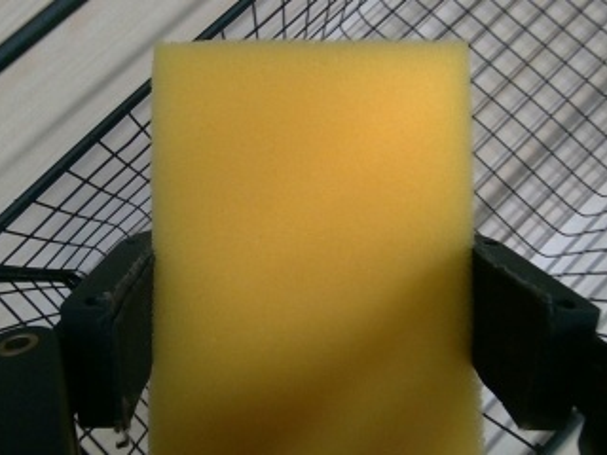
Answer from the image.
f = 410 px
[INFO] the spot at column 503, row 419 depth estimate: 7.4 in
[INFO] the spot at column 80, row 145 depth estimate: 4.6 in
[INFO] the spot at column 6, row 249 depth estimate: 7.1 in
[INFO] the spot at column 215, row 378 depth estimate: 3.2 in
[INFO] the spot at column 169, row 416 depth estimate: 3.2 in
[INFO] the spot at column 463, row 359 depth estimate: 3.4 in
